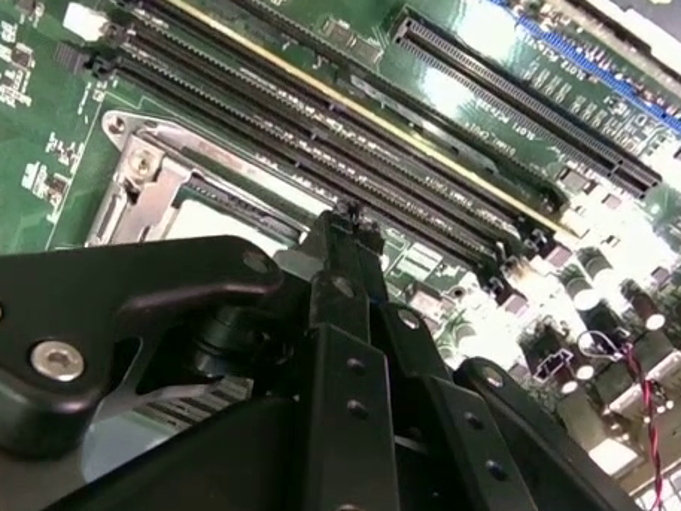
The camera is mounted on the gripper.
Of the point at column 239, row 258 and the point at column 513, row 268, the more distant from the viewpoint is the point at column 513, row 268.
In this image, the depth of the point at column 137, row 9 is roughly 16.2 cm.
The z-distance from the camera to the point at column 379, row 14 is 16.4 cm.
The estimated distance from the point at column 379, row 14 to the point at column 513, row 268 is 8.5 cm.
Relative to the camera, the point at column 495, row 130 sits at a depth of 18.1 cm.
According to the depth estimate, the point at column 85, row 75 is 17.2 cm from the camera.
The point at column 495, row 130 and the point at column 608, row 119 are 3.3 cm apart.
